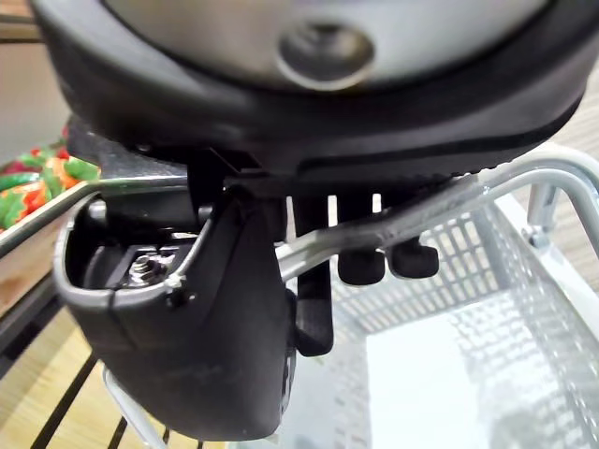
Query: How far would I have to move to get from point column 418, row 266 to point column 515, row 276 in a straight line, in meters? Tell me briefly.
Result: Point column 418, row 266 and point column 515, row 276 are 0.225 meters apart.
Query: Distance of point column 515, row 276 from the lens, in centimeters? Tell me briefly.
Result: The camera is separated from point column 515, row 276 by 28.0 centimeters.
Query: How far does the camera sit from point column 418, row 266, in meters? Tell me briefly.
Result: The camera is separated from point column 418, row 266 by 0.123 meters.
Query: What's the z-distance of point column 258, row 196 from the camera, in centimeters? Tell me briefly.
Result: The depth of point column 258, row 196 is 8.1 centimeters.
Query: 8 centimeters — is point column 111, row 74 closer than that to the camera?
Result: Yep
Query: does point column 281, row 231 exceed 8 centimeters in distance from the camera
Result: Yep
